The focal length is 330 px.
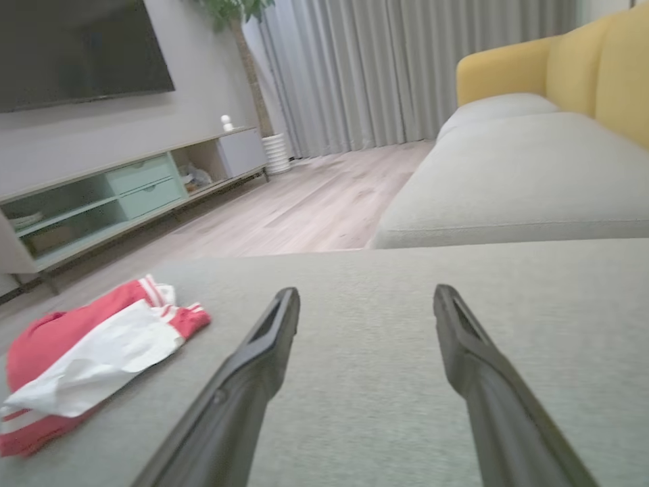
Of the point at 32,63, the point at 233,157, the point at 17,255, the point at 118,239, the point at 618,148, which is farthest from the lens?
the point at 233,157

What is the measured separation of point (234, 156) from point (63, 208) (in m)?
1.197

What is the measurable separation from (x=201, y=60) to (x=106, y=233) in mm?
1856

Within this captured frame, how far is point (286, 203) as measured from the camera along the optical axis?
234.1 centimetres

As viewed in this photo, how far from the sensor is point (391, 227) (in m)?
0.607

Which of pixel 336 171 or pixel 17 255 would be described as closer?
pixel 17 255

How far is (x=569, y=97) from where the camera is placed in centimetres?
142.5

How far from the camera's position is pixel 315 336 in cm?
27.9

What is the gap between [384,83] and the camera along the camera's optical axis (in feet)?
11.246

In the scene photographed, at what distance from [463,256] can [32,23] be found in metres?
2.559

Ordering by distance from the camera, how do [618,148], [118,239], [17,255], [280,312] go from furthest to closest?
[118,239]
[17,255]
[618,148]
[280,312]

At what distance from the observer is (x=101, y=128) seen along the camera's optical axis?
2301mm

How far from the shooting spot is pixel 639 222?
41.6cm

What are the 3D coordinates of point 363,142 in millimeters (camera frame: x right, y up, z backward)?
(437, 1114, -3755)

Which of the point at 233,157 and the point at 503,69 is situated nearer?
the point at 503,69

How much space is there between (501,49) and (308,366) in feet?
9.217

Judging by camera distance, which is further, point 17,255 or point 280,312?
point 17,255

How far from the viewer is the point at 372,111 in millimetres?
3590

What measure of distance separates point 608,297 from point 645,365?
74 millimetres

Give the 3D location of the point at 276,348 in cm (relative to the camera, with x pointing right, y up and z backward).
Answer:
(-1.2, -2.6, -8.4)

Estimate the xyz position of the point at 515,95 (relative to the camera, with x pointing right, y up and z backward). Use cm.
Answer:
(119.5, 93.1, -202.4)

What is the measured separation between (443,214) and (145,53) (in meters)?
2.691

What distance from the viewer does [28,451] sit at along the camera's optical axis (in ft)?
0.817
